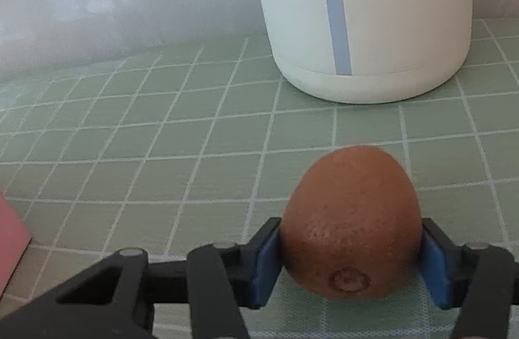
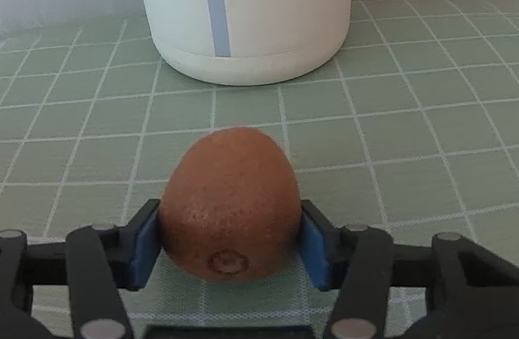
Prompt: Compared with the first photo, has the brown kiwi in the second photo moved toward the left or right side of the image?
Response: left

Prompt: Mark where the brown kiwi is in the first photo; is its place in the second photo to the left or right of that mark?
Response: left

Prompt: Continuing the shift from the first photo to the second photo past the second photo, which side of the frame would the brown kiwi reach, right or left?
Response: left

